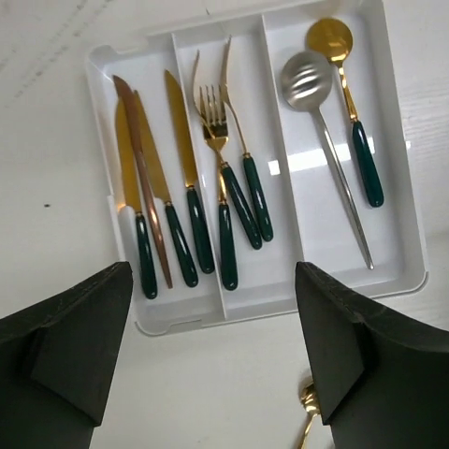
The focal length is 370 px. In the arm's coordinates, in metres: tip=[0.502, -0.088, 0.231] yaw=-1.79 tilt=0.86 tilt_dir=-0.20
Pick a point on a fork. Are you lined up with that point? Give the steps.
Fork: at (213, 114)
Spot straight below the gripper: (224, 240)
Error right in the image ≈ -0.008 m
Error up in the image ≈ 0.119 m
Image right, in the arm's axes = (cos(yaw), sin(yaw)) = (cos(-1.79), sin(-1.79)) = (-0.217, -0.976)
Image up, in the arm's axes = (-sin(yaw), cos(yaw)) = (0.976, -0.217)
Move = error right · image right + error up · image up = -0.008 · (-0.217, -0.976) + 0.119 · (0.976, -0.217) = (0.118, -0.018) m
Goal = tip + move = (0.502, -0.088) + (0.118, -0.018) = (0.620, -0.106) m
Length of the move = √(0.118² + (-0.018)²) = 0.119 m
Lined up (within 0.02 m)? 0.119 ≥ 0.02, so no
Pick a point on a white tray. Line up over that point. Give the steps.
White tray: at (312, 229)
Spot straight below the gripper: (224, 240)
Error right in the image ≈ 0.086 m
Error up in the image ≈ 0.009 m
Image right, in the arm's axes = (cos(yaw), sin(yaw)) = (cos(-1.79), sin(-1.79)) = (-0.217, -0.976)
Image up, in the arm's axes = (-sin(yaw), cos(yaw)) = (0.976, -0.217)
Move = error right · image right + error up · image up = 0.086 · (-0.217, -0.976) + 0.009 · (0.976, -0.217) = (-0.010, -0.086) m
Goal = tip + move = (0.502, -0.088) + (-0.010, -0.086) = (0.492, -0.174) m
Length of the move = √((-0.010)² + (-0.086)²) = 0.087 m
Lined up before moving (within 0.02 m)? 0.087 ≥ 0.02, so no
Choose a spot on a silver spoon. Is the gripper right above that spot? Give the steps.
Silver spoon: at (307, 75)
Spot straight below the gripper: (224, 240)
Error right in the image ≈ 0.077 m
Error up in the image ≈ 0.148 m
Image right, in the arm's axes = (cos(yaw), sin(yaw)) = (cos(-1.79), sin(-1.79)) = (-0.217, -0.976)
Image up, in the arm's axes = (-sin(yaw), cos(yaw)) = (0.976, -0.217)
Move = error right · image right + error up · image up = 0.077 · (-0.217, -0.976) + 0.148 · (0.976, -0.217) = (0.128, -0.107) m
Goal = tip + move = (0.502, -0.088) + (0.128, -0.107) = (0.630, -0.195) m
Length of the move = √(0.128² + (-0.107)²) = 0.167 m
Lined up (within 0.02 m)? 0.167 ≥ 0.02, so no
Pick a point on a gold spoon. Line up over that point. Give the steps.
Gold spoon: at (329, 37)
Spot straight below the gripper: (224, 240)
Error right in the image ≈ 0.100 m
Error up in the image ≈ 0.186 m
Image right, in the arm's axes = (cos(yaw), sin(yaw)) = (cos(-1.79), sin(-1.79)) = (-0.217, -0.976)
Image up, in the arm's axes = (-sin(yaw), cos(yaw)) = (0.976, -0.217)
Move = error right · image right + error up · image up = 0.100 · (-0.217, -0.976) + 0.186 · (0.976, -0.217) = (0.160, -0.138) m
Goal = tip + move = (0.502, -0.088) + (0.160, -0.138) = (0.662, -0.226) m
Length of the move = √(0.160² + (-0.138)²) = 0.211 m
Lined up before moving (within 0.02 m)? 0.211 ≥ 0.02, so no
